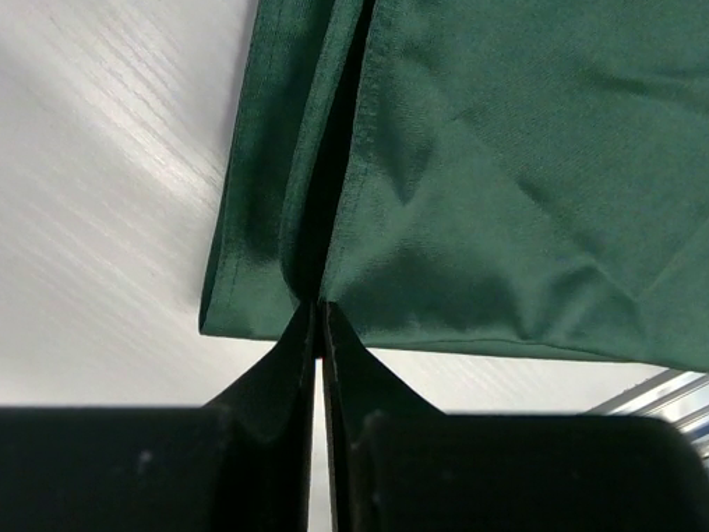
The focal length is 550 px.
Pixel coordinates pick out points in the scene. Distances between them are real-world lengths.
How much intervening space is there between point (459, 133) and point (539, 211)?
0.154 feet

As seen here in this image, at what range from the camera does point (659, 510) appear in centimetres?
3.2

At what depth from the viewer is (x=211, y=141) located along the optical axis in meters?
0.160

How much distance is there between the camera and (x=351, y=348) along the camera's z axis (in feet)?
0.357

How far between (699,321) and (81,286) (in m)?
0.253

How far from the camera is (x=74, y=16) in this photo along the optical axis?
0.132m

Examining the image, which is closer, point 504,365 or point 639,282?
point 639,282

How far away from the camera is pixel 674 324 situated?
24.5 cm

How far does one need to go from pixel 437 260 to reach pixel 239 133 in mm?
81

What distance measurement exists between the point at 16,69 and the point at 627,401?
300 millimetres

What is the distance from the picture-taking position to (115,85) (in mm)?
144

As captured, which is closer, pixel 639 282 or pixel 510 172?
pixel 510 172

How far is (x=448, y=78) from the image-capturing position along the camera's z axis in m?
0.161

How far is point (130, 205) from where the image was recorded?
0.167 metres

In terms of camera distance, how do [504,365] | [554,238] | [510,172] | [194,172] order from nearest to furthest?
[194,172], [510,172], [554,238], [504,365]

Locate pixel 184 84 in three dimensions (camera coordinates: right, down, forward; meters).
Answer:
(-0.047, -0.050, 0.148)

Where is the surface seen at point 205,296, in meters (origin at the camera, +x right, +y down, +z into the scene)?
(-0.051, 0.011, 0.187)

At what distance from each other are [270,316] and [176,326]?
36mm

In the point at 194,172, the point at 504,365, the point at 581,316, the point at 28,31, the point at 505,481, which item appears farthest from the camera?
the point at 504,365

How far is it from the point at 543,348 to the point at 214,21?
0.179 metres

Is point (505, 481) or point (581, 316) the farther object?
point (581, 316)

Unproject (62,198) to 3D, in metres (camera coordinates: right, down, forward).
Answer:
(-0.089, -0.020, 0.161)

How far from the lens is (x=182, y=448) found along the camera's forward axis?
32mm
